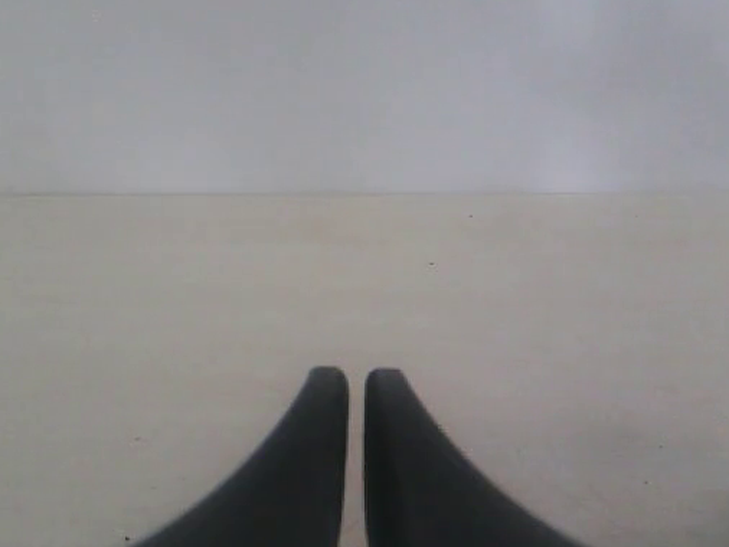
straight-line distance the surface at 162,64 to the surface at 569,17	337 millimeters
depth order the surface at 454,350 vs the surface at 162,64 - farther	the surface at 162,64
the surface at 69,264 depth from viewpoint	565 millimeters
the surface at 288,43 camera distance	581 millimeters
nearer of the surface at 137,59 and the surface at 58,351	the surface at 58,351
